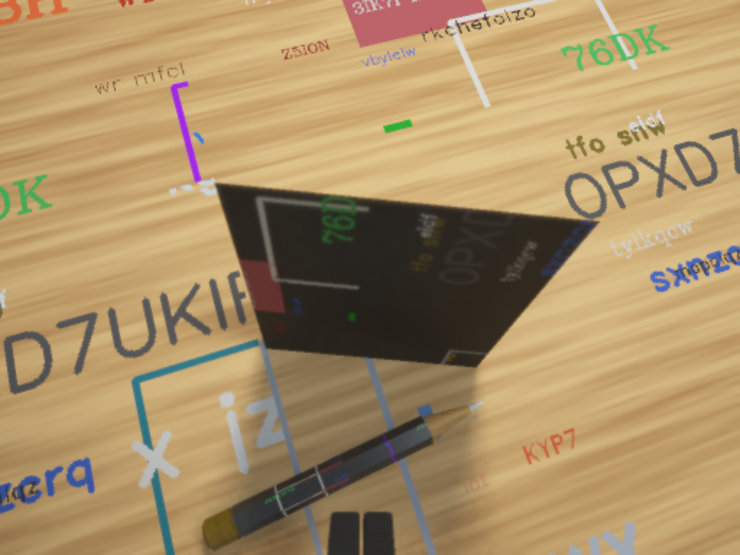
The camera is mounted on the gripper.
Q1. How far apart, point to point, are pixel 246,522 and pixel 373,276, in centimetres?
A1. 9.7 cm

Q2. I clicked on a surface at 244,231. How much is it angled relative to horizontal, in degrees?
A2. 79 degrees

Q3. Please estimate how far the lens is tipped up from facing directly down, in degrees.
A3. 17 degrees

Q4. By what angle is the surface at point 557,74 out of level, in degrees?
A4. 0 degrees

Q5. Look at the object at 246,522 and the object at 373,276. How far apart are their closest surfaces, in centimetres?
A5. 1.4 cm

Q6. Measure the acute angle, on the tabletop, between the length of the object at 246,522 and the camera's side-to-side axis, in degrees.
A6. 24 degrees

